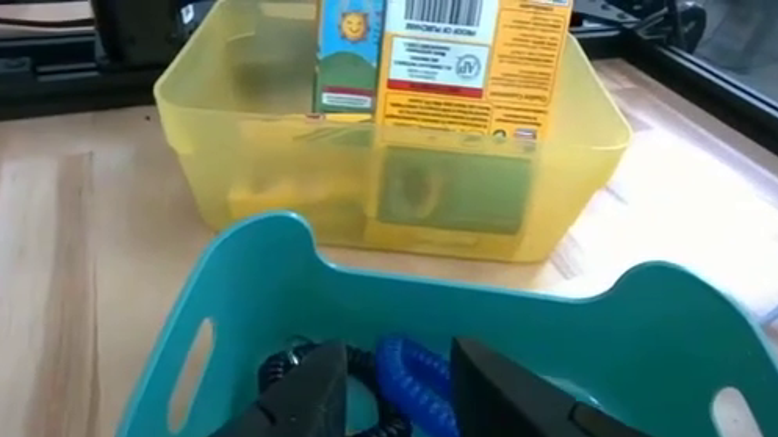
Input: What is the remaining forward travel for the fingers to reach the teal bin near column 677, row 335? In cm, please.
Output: 4.3 centimeters
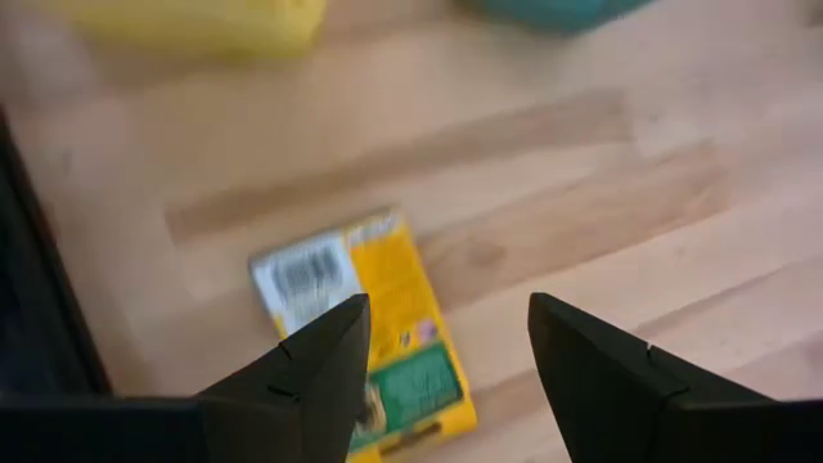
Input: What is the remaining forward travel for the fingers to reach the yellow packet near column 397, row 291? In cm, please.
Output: 7.6 centimeters
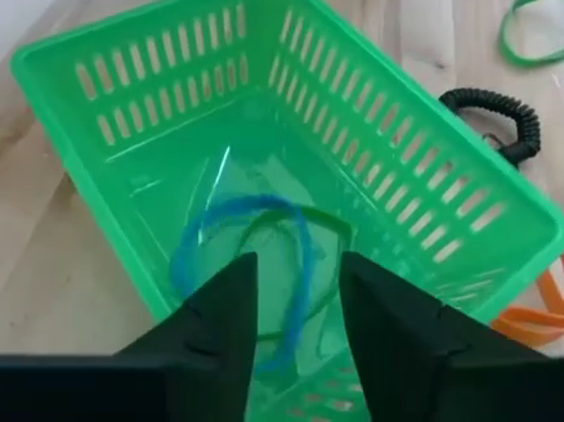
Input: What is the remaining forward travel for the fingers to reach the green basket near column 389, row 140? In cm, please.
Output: 6.2 centimeters
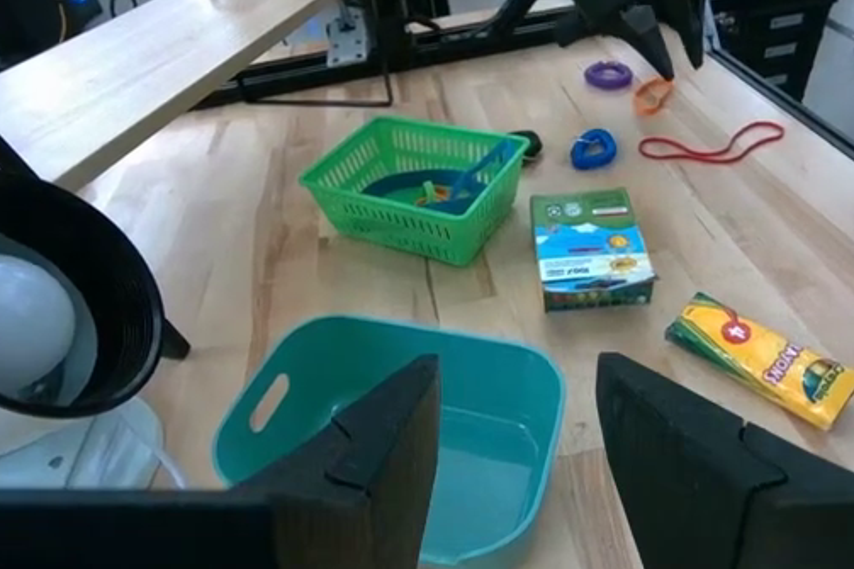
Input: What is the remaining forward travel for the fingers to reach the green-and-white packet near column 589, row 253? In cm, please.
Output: 24.9 centimeters
